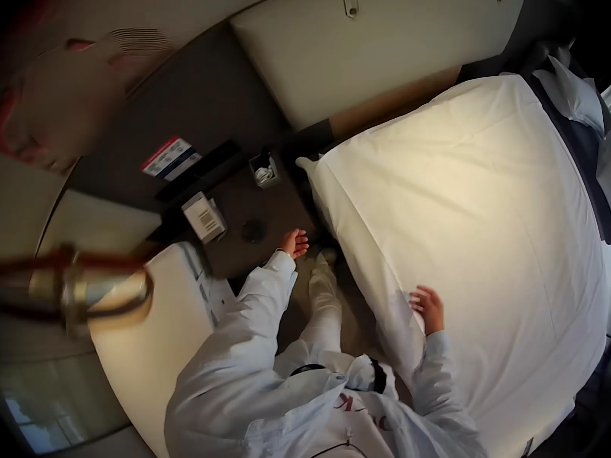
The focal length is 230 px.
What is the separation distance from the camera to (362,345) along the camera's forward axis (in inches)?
46.04

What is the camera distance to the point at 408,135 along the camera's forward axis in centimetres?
73.7

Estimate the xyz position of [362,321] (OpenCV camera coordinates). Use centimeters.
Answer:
(31.4, 51.7, 120.3)

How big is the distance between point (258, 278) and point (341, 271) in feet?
3.025

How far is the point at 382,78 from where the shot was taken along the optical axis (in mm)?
682

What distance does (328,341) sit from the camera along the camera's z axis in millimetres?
660

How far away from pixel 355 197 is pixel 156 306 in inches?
35.01

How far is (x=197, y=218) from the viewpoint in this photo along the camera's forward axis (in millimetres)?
921

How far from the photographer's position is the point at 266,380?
245mm

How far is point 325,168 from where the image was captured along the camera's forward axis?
0.764 meters

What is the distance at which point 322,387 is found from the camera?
10.06 inches

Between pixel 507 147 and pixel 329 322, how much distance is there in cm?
97.2

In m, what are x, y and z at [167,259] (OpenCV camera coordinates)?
(-0.576, 0.130, 0.851)

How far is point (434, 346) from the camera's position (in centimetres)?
40.2

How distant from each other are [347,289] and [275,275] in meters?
0.912

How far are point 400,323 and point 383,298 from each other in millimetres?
112

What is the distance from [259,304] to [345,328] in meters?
1.041

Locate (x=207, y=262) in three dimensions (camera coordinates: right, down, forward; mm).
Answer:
(-461, 160, 1024)
